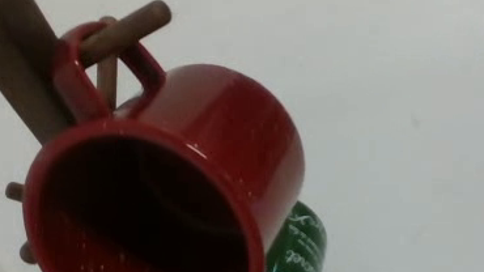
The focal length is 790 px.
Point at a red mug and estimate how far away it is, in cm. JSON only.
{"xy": [157, 204], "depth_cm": 37.3}
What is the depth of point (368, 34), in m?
0.635
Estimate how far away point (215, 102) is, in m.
0.304
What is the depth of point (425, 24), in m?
0.629
